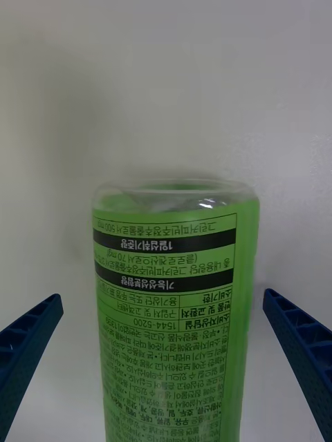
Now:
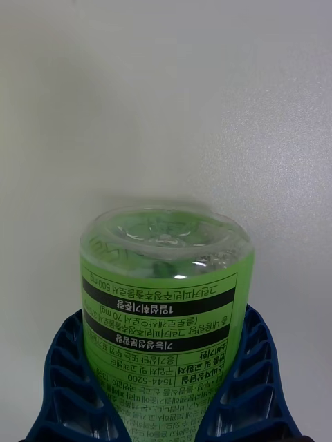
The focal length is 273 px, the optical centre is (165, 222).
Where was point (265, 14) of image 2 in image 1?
out of view
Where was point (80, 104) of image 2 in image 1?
[109, 83]
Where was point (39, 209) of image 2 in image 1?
[67, 191]
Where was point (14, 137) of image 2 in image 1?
[43, 119]
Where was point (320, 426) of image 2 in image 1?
out of view
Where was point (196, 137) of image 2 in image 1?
[226, 112]
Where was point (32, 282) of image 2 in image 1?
[59, 267]
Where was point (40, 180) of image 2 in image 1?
[68, 161]
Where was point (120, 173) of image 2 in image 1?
[149, 151]
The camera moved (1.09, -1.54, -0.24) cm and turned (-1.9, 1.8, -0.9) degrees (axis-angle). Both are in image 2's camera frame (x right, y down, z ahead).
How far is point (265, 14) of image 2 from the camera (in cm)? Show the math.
Same point in image 1: out of view, so can't triangulate
Depth by eye ≈ 11.3 cm
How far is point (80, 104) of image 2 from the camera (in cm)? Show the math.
Same point in image 1: (109, 83)
Lens distortion: small
With the camera's turn undone = (109, 83) rotated by (1.9, -1.8, 0.9) degrees = (101, 69)
Disparity in y = 69 - 104 = -35 px
Pixels from centre = 69 - 222 = -153 px
Depth = (focal length · move down - pixels from centre · move ahead) / disparity = (273 · (-1.54) - (-153) · (-0.24)) / (-35) = (-420.42 - 36.72) / (-35) = -457.14 / (-35) = 13.1 cm
